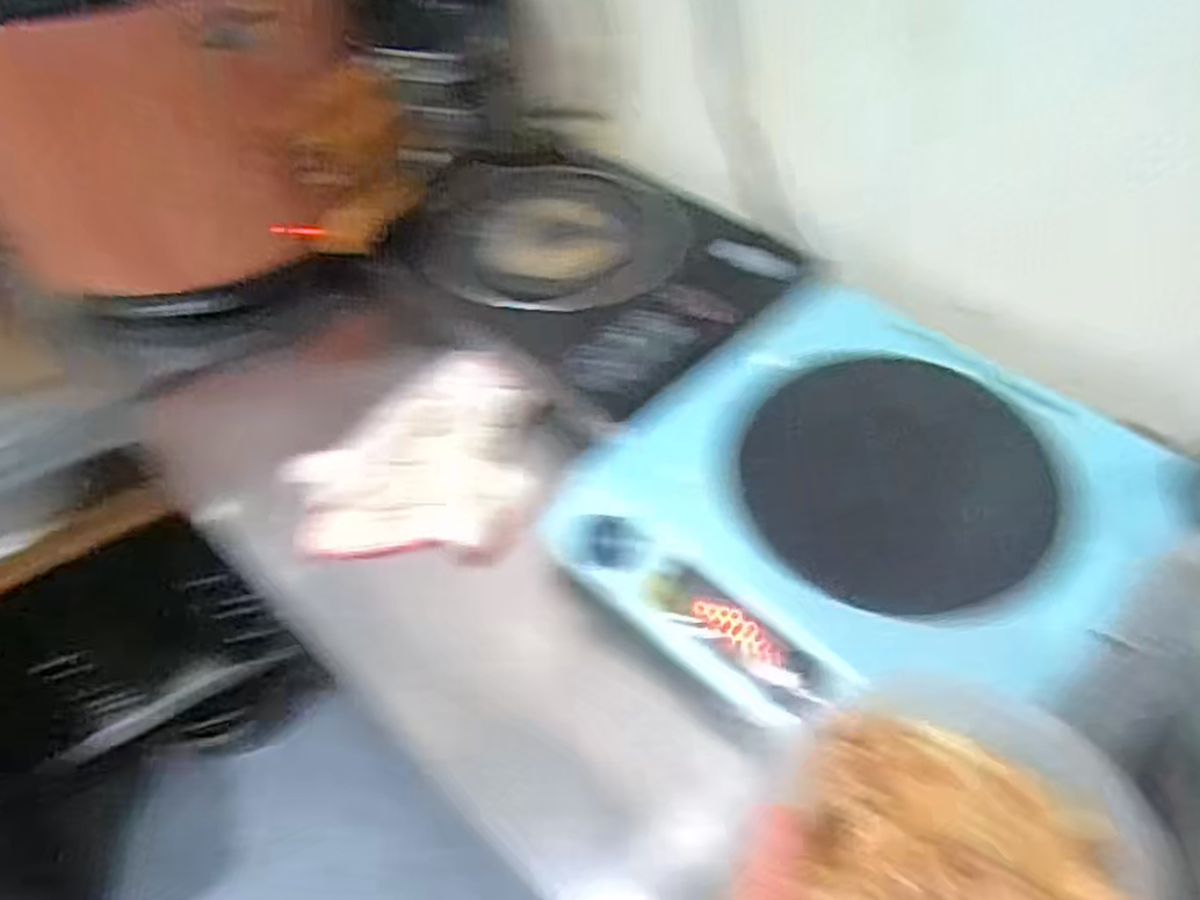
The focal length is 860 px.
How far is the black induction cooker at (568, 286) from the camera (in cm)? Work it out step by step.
Edges: (450, 163), (721, 345)
Physical span ≈ 31.8 cm
Span in pixels = √((721 − 450)² + (345 − 163)²) = 326 px
Distance = focal length × physical span / span in pixels = 860 × 31.8 / 326 = 83.9 cm
